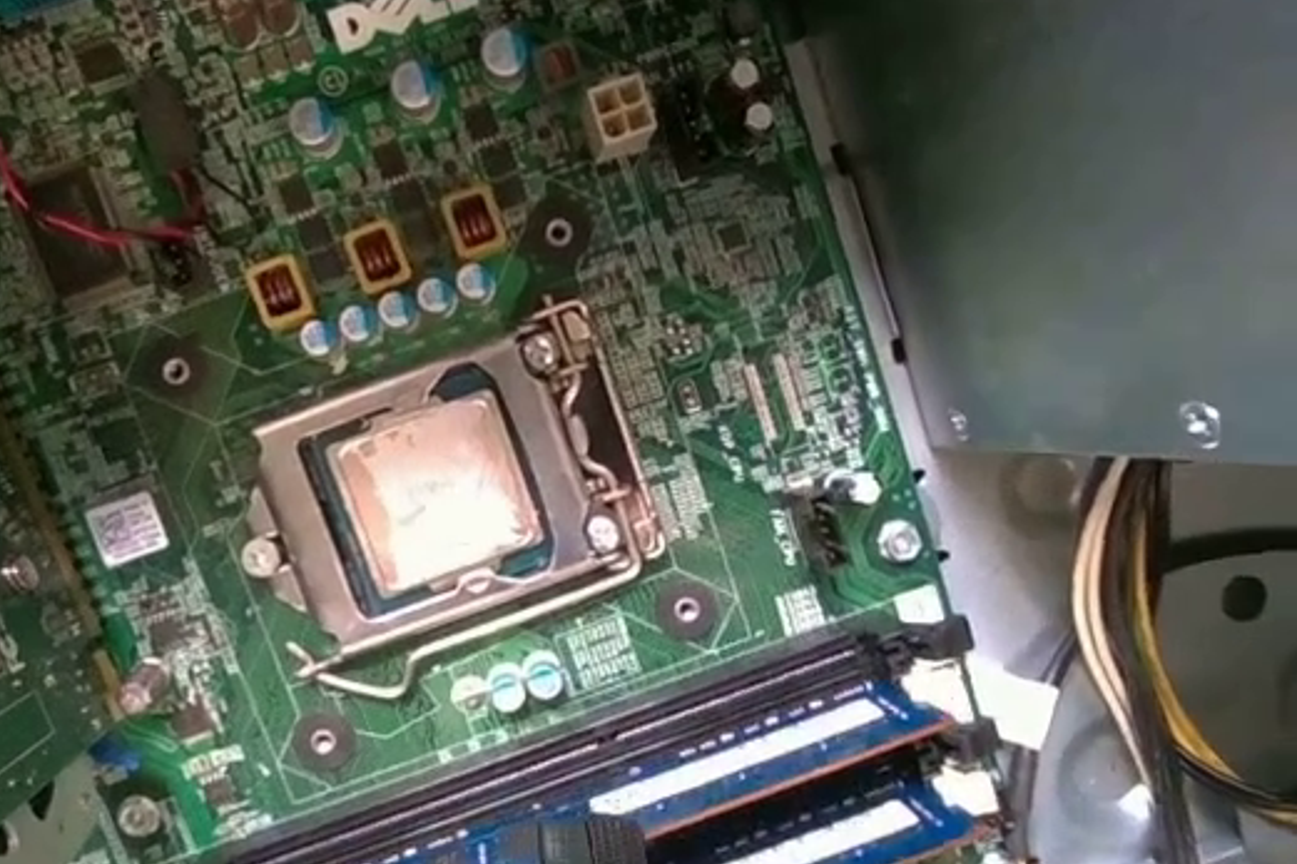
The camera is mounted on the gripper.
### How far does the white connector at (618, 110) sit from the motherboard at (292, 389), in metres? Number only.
0.075

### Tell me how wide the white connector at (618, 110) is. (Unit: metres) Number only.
0.012

